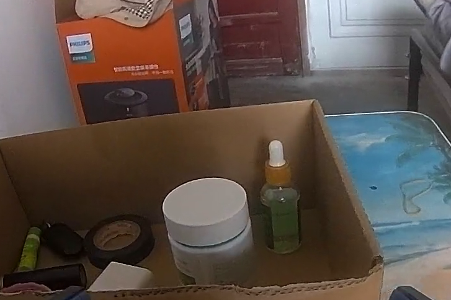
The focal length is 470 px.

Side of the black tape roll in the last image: left.
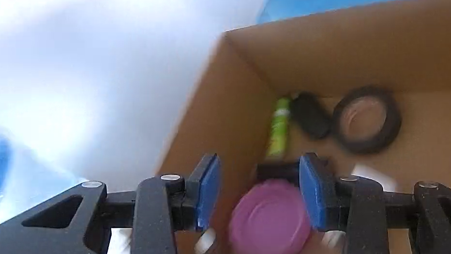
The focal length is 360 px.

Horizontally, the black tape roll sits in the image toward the right.
